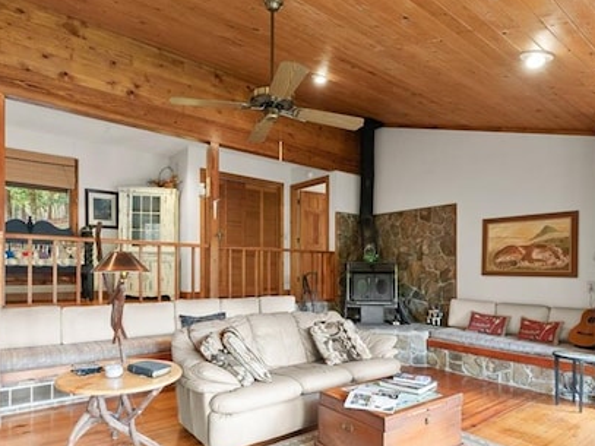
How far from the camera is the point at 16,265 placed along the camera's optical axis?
228 inches

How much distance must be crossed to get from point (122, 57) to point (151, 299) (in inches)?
147

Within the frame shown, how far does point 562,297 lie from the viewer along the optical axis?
4.98m

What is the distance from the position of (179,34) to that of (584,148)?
452cm

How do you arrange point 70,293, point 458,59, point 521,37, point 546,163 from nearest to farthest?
point 521,37 < point 458,59 < point 546,163 < point 70,293

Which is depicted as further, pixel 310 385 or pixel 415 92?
pixel 415 92

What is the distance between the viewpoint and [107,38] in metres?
4.48

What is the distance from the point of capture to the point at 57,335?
12.9ft

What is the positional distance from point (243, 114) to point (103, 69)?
5.55ft

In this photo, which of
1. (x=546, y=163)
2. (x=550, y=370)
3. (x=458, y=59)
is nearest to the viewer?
(x=458, y=59)

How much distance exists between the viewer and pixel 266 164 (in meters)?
7.91

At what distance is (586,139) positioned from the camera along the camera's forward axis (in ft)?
16.0

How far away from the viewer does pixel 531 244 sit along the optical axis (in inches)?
207

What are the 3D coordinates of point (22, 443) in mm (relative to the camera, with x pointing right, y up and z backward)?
(-1971, -1583, -2912)

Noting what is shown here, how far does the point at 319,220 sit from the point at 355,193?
160 cm

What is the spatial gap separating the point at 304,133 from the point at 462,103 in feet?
7.48

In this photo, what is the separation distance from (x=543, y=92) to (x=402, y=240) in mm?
3172

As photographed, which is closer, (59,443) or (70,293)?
(59,443)

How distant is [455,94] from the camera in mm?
4527

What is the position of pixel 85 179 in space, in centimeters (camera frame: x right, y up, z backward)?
(-348, 70, -702)

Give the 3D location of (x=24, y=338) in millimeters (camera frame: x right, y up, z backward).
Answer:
(-2482, -1052, -3760)

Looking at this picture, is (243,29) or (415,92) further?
(415,92)

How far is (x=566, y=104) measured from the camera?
13.2 feet
